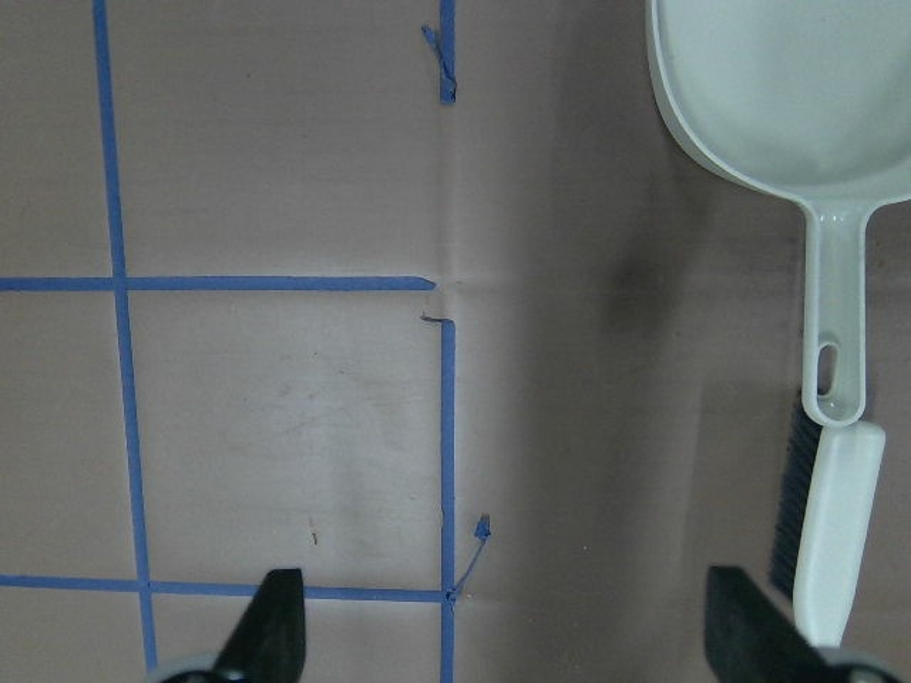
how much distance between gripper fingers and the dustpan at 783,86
Roughly 411 mm.

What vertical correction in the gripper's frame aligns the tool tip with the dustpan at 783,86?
Up: 196 mm.

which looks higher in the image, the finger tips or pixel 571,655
The finger tips.

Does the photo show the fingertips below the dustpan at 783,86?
Yes.

